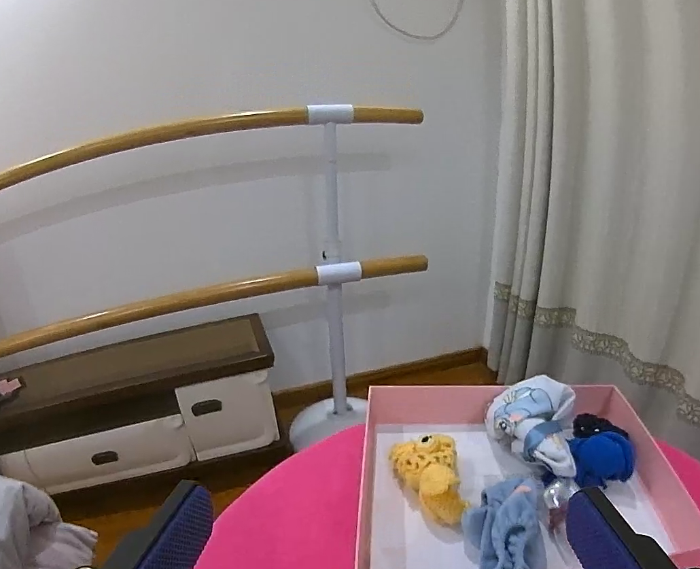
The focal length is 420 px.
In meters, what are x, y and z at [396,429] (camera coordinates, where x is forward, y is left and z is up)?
(0.466, -0.052, -0.163)

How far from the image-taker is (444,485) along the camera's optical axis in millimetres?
343

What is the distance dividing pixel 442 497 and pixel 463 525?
33mm

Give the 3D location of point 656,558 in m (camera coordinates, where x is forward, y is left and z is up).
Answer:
(0.058, -0.063, -0.053)

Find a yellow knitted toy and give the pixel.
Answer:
(429, 470)

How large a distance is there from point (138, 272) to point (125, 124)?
48.4cm

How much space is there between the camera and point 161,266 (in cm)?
132.2

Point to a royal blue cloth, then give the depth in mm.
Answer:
(602, 457), 340 mm

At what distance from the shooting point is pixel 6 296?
3.826 ft

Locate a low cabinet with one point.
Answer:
[134, 408]

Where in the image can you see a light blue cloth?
(504, 527)

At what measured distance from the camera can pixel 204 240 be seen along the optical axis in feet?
4.40

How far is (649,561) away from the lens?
0.06 m

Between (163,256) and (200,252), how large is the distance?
0.12 metres

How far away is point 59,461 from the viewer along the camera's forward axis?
3.477ft

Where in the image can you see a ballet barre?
[331, 272]

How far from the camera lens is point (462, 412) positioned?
46.5 cm

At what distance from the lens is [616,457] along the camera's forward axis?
336 mm

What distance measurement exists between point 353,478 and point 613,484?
279 mm
